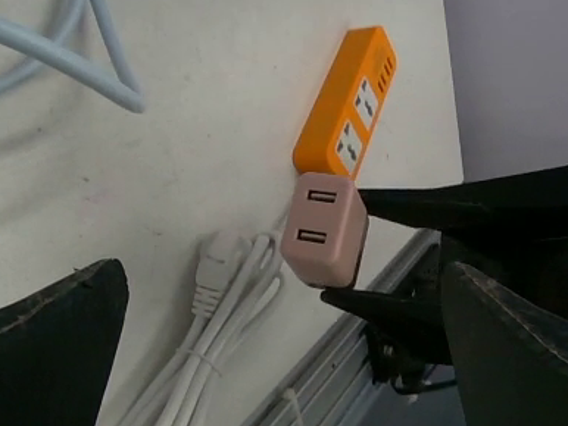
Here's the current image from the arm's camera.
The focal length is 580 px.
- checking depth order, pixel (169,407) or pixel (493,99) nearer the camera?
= pixel (169,407)
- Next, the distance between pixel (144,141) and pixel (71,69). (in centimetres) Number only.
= 15.4
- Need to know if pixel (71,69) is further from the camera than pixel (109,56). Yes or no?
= No
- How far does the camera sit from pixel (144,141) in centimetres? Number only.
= 32.8
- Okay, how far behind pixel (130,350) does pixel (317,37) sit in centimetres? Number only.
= 15.4
